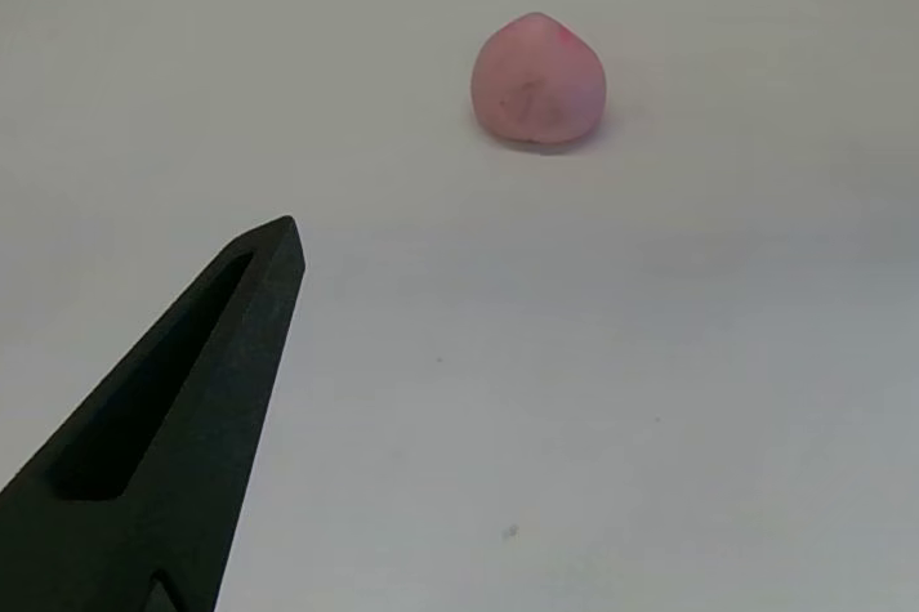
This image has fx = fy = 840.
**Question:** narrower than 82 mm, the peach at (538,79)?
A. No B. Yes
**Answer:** B

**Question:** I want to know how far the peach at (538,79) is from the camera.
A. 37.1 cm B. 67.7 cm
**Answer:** A

